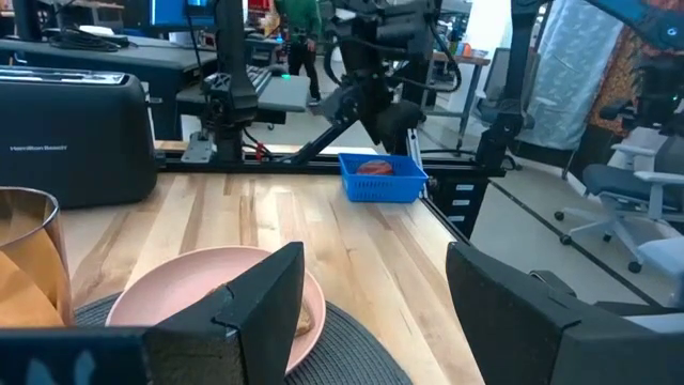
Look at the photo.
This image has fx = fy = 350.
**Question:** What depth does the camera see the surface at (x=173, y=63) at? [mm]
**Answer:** It's 947 millimetres away.

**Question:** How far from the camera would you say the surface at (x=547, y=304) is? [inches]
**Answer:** The surface at (x=547, y=304) sits about 2.6 inches away.

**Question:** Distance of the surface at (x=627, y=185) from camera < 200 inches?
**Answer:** Yes

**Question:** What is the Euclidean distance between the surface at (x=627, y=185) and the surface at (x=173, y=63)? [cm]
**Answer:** Best guess: 249.4 centimetres.

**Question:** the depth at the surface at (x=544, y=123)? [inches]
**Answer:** 138.3 inches from the camera.

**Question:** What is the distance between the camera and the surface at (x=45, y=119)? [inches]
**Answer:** Approximately 17.2 inches.

